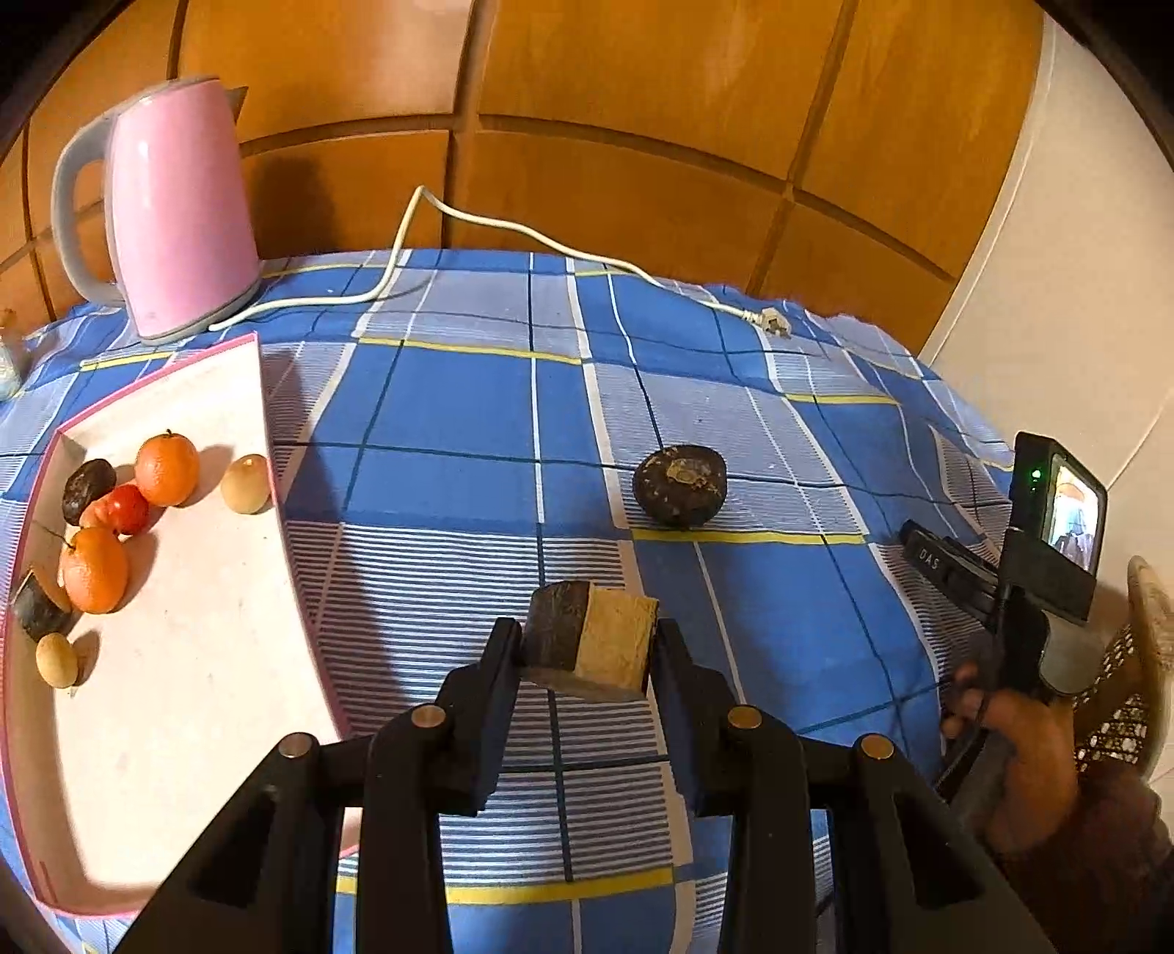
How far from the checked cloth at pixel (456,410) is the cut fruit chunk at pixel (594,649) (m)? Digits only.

0.200

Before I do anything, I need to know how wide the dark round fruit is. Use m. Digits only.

0.049

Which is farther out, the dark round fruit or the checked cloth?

checked cloth

